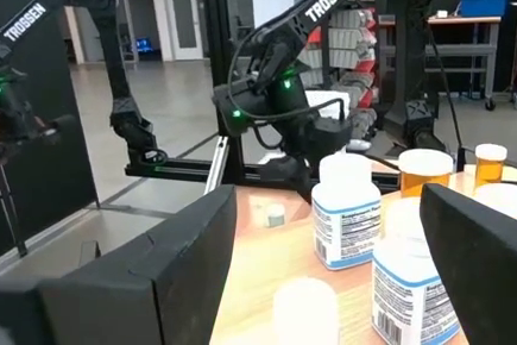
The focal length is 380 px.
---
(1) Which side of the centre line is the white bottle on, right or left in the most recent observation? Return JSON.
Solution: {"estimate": "right"}
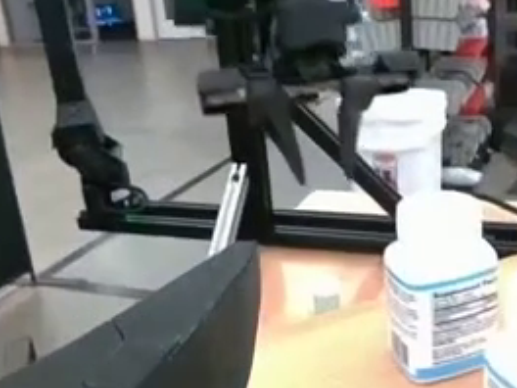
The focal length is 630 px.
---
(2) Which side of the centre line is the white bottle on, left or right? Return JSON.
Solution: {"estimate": "right"}
